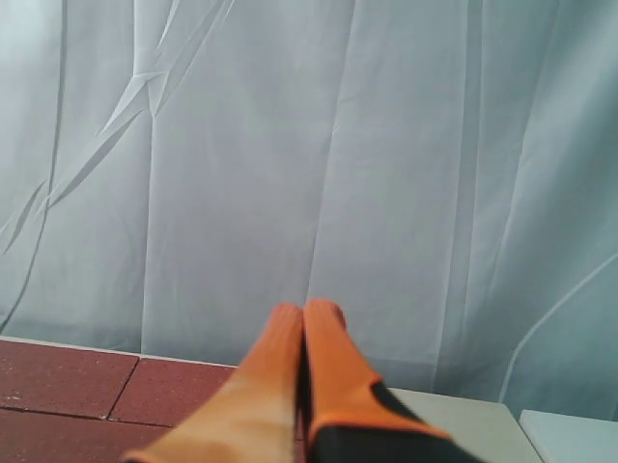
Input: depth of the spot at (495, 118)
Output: 0.643 metres from the camera.
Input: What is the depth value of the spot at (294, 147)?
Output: 0.659 metres, roughly.
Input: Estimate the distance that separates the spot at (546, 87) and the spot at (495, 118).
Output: Around 0.073 metres.
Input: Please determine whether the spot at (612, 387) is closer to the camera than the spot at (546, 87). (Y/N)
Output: N
